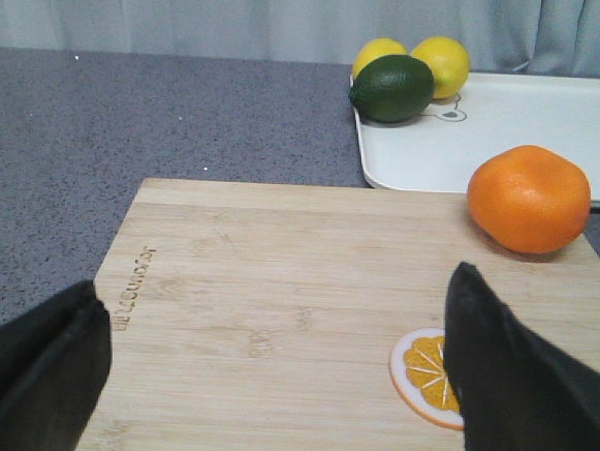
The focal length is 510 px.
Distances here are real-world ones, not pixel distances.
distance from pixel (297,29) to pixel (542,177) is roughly 41.9 cm
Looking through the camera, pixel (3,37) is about 65.1 cm away.
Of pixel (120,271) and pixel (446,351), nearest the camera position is pixel (446,351).
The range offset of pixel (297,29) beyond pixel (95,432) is 41.0 cm.
